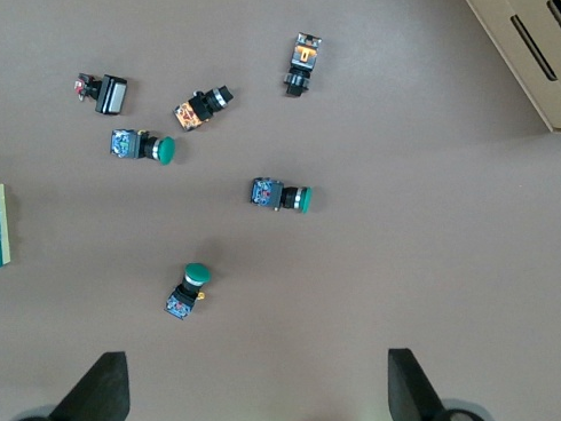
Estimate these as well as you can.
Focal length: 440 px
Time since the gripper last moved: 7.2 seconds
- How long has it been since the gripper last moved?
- It has been 7.2 seconds since the gripper last moved.
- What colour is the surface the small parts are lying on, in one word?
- Grey
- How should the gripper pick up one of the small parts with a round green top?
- Close the fingers gently around its sides and lift it straight up.
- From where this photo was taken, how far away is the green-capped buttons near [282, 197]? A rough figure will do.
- I'd say 60 centimetres.
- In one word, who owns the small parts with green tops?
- Unknown
